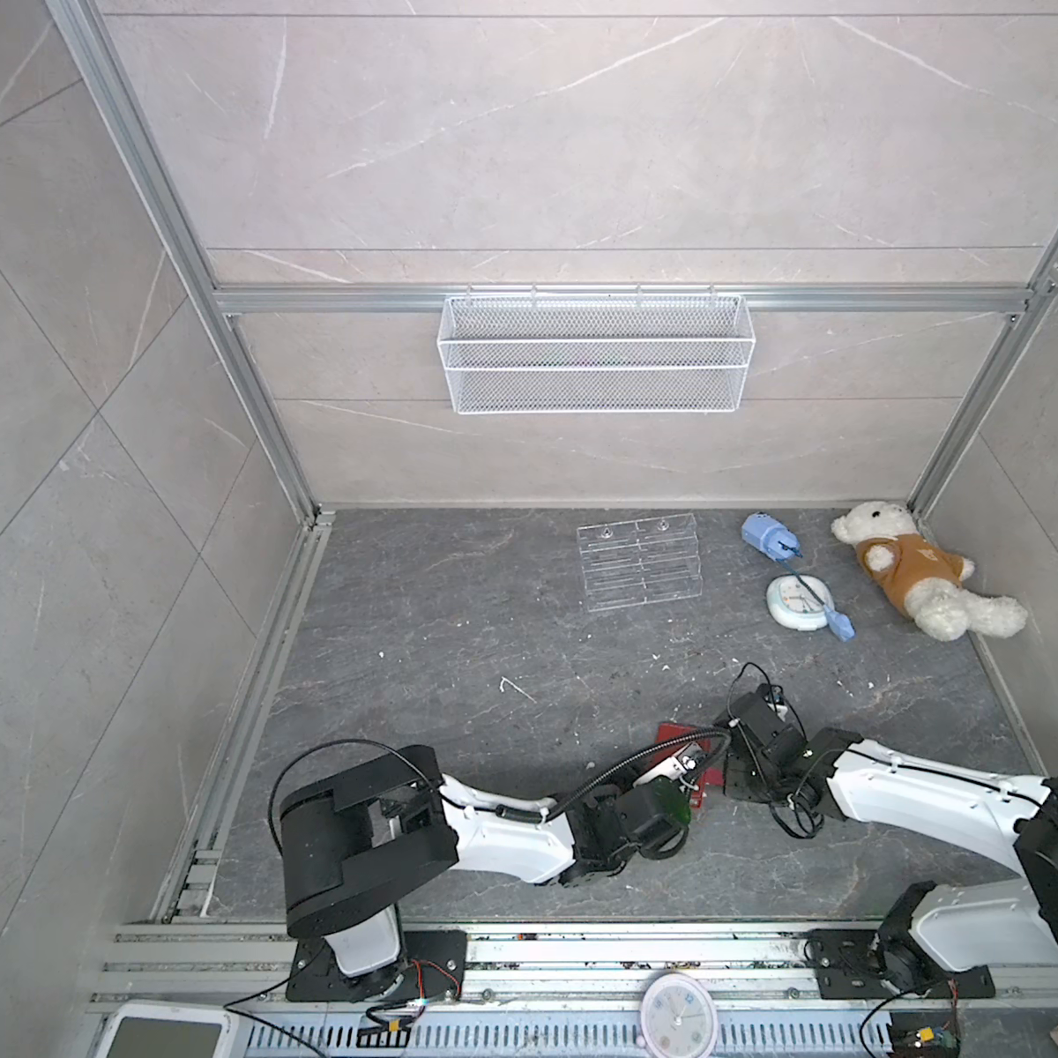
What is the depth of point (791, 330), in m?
0.992
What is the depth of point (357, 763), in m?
0.920
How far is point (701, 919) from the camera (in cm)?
78.7
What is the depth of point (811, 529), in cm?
119.9
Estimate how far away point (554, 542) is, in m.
1.183
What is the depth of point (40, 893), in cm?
66.8
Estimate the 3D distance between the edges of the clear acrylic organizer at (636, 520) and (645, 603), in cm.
14.2
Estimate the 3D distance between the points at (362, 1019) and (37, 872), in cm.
37.4
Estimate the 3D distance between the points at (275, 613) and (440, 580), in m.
0.304
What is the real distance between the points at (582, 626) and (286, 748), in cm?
47.7
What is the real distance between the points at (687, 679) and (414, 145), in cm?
81.6
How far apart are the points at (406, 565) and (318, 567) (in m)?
0.162
